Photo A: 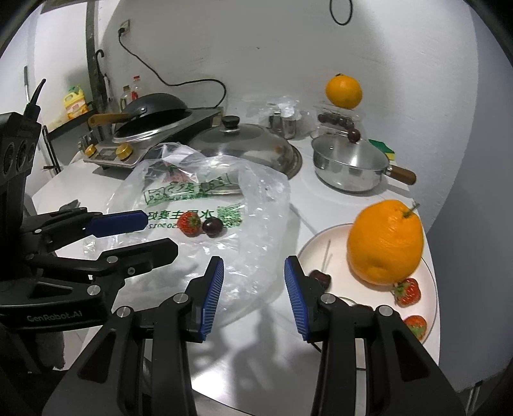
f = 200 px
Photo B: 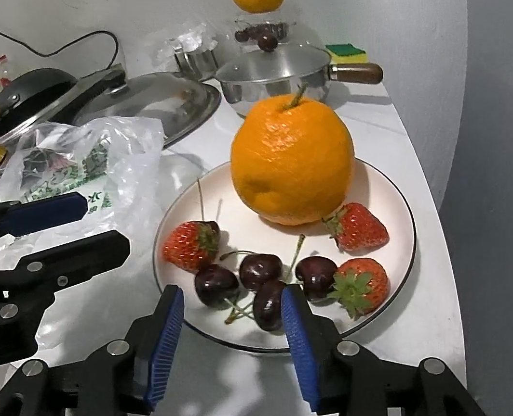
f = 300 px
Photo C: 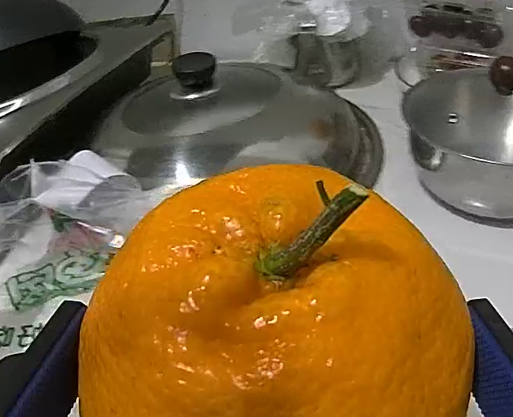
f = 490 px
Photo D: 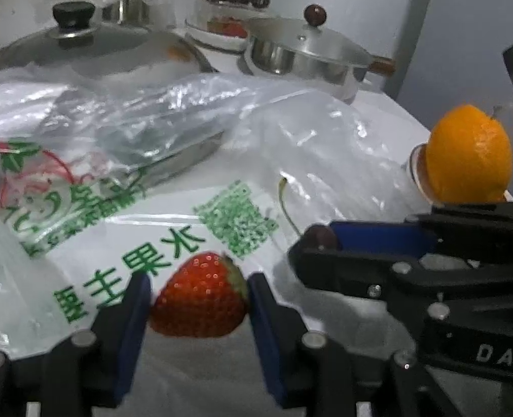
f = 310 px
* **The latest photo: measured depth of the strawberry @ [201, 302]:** 0.100 m.
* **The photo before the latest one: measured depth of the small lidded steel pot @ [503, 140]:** 0.356 m.
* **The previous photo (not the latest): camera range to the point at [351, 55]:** 0.561 m.
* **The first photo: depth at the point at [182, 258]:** 0.247 m.
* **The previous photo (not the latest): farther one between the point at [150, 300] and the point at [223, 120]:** The point at [223, 120].
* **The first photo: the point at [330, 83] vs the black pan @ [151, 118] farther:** The black pan @ [151, 118].
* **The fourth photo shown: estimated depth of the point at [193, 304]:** 0.100 m.
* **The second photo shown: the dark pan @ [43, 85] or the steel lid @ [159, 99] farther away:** The dark pan.
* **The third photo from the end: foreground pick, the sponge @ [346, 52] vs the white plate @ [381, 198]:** The white plate.
